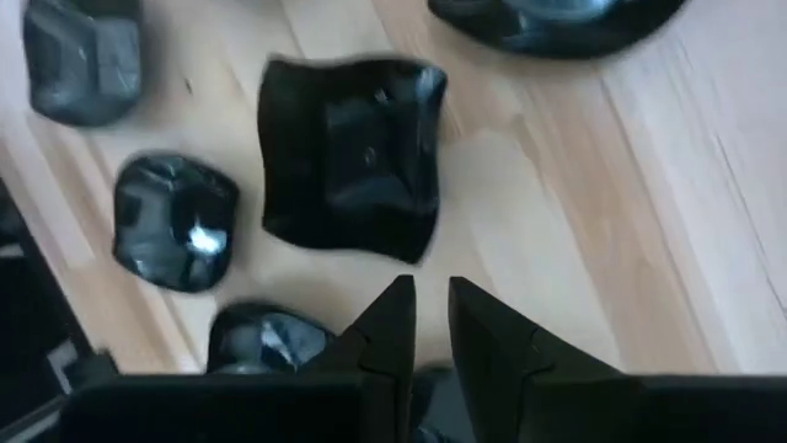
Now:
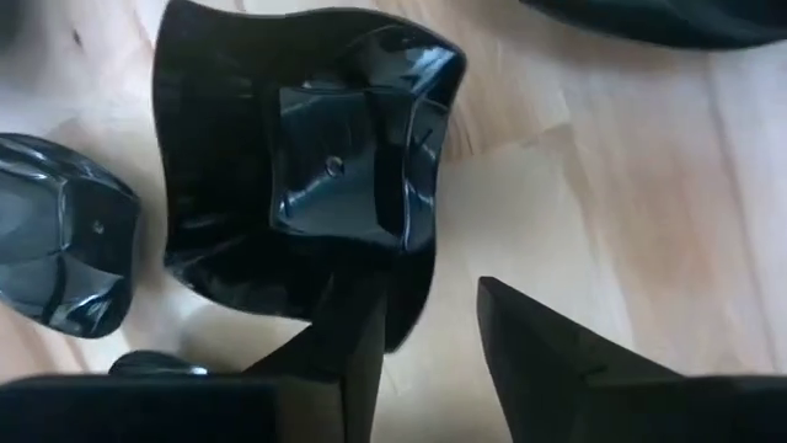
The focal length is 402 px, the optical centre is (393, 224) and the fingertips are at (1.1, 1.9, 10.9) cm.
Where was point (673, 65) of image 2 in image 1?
[574, 70]
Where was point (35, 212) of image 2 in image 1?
[168, 207]
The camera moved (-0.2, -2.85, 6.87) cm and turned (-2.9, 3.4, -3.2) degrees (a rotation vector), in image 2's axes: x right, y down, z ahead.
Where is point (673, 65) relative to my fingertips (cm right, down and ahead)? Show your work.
In image 1: (574, 70)
Lens distortion: small
With the camera's turn undone = (574, 70) rotated by (2.9, -3.4, 3.2) degrees = (558, 60)
Parallax in x = 558 - 673 = -115 px
Pixels from centre = 558 - 393 = 165 px
Depth = (focal length * move right - pixels from centre * move ahead) / parallax = (402 * (-0.2) - 165 * 6.87) / (-115) = (-80.4 - 1133.55) / (-115) = -1213.95 / (-115) = 10.6 cm
Right of the camera = (x - centre x) * depth / focal length = (673 - 393) * 10.6 / 402 = 7.4 cm
Down from the camera = (y - centre y) * depth / focal length = (65 - 224) * 10.6 / 402 = -4.2 cm
From the fingertips = (right, down, depth) - fingertips = (7.4, -4.2, 10.6) - (1.1, 1.9, 10.9) = (6.3, -6.1, -0.3) cm
If I closed now, would that point be between the fingertips? no
